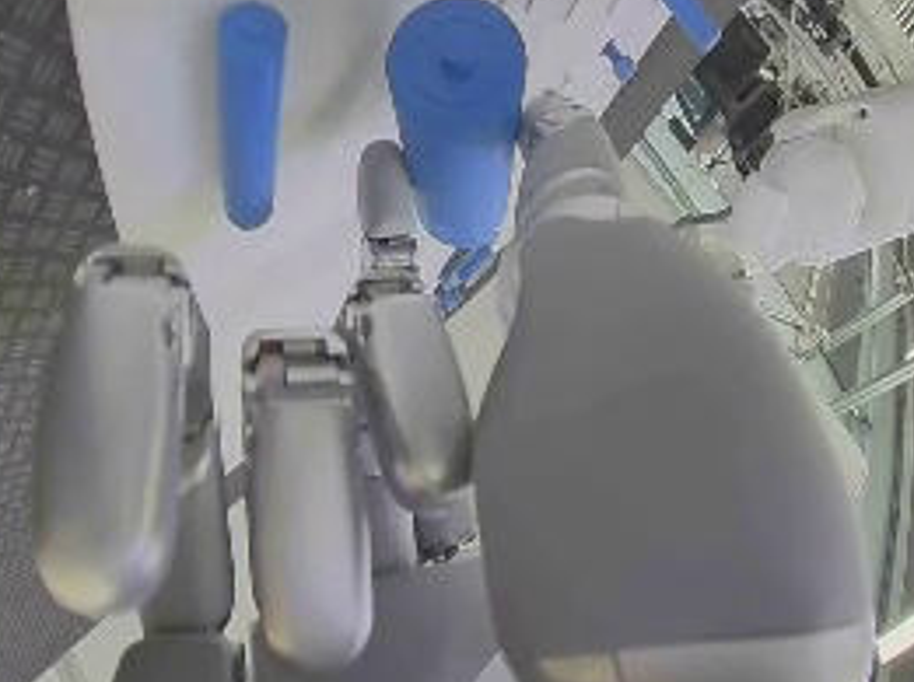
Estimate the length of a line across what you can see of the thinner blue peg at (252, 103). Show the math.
True size: about 5.0 cm
Edge pixels: (252, 1), (252, 229)
Size in pixels = 229 - 1 = 228 px
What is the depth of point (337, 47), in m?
0.118
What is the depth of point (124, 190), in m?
0.094
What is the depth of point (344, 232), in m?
0.202
